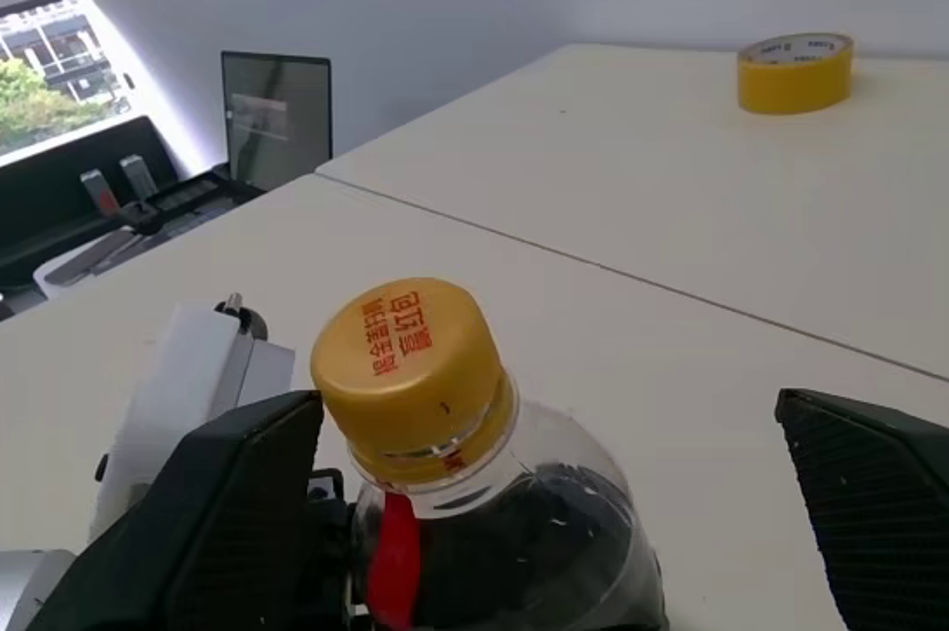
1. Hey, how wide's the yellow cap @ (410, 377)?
2.8 cm
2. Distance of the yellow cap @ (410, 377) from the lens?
10.0 cm
